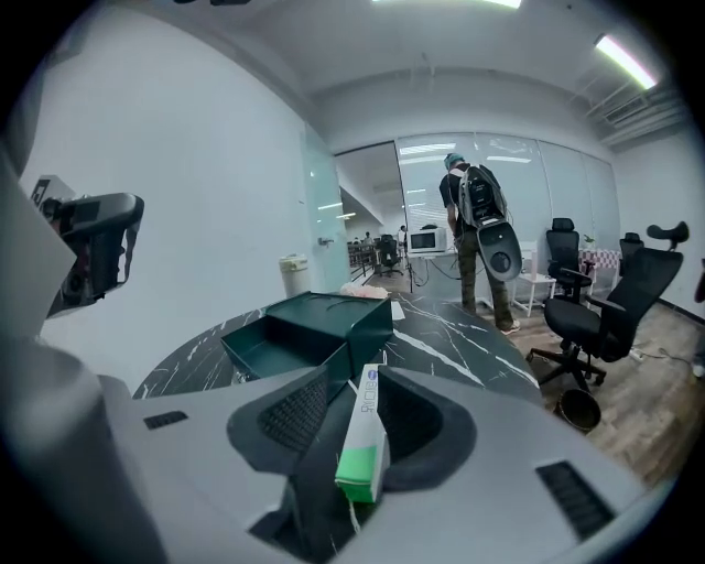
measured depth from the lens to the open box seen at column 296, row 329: 28.7 centimeters.
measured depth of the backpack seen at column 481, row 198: 96.3 centimeters.
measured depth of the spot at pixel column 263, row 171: 99.4 centimeters.
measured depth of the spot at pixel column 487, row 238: 104.0 centimeters.
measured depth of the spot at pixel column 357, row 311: 30.0 centimeters.
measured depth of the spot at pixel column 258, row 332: 33.6 centimeters.
